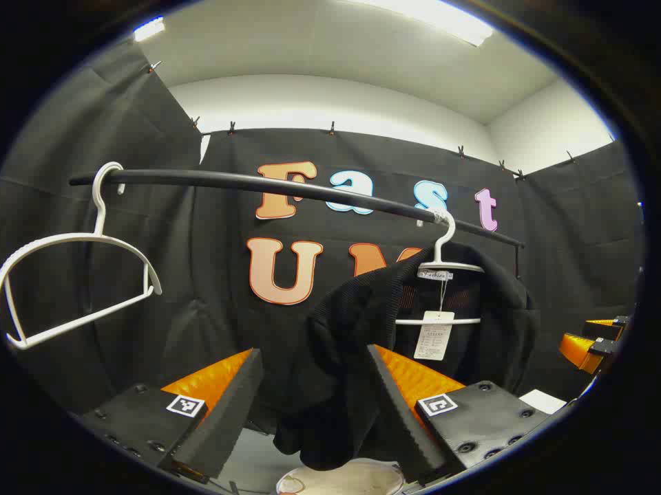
black rail in frame - yes
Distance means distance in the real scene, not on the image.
dist the point at (449, 160) to the point at (425, 342) - 1.116 m
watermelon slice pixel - no watermelon slice in view
the point at (469, 177) range from camera - 0.935 m
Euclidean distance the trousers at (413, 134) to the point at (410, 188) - not visible
the point at (263, 174) vs the paper tag at (433, 335) depth delta - 0.702 m
the black knit garment at (356, 344) to the point at (311, 107) straight line - 1.809 m
